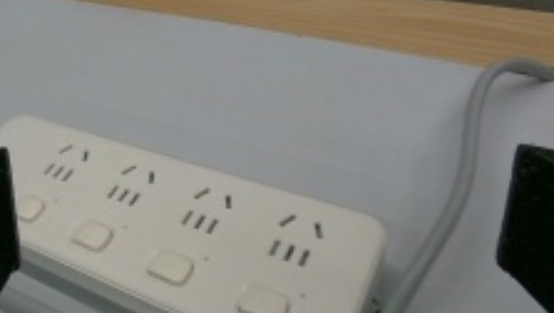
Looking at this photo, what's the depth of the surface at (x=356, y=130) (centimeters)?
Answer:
30.2 centimeters.
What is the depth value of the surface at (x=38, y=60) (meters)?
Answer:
0.379 meters.
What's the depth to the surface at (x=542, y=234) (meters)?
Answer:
0.094 meters.
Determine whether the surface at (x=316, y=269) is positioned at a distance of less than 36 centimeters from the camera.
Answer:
Yes.
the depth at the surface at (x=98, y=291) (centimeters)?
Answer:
22.5 centimeters.
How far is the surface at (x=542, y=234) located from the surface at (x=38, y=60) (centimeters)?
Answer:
37.0 centimeters.
